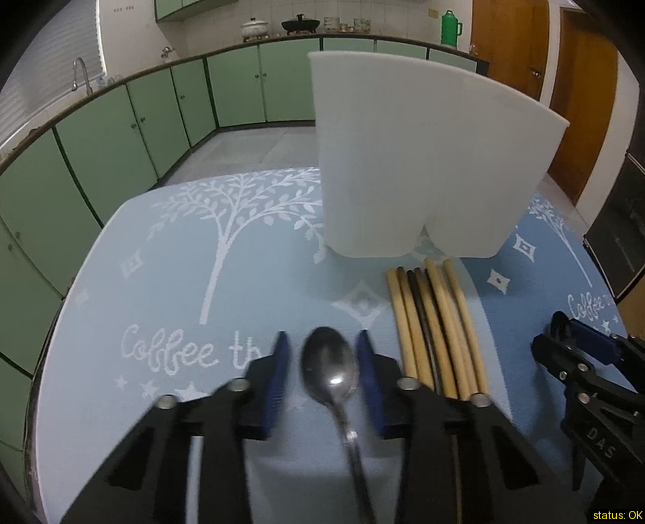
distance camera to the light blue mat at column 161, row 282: 15.2 cm.
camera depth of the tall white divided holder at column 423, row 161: 10.1 cm.
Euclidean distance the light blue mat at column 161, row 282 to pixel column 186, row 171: 156.7 cm.
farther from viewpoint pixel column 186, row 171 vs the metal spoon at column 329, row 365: Pixel column 186, row 171.
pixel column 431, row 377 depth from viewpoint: 10.8 cm.
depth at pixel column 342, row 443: 9.4 cm.
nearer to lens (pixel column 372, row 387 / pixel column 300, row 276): Pixel column 372, row 387.
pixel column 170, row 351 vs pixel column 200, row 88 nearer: Pixel column 170, row 351.
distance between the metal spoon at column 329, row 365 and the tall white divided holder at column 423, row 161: 10.6 cm.
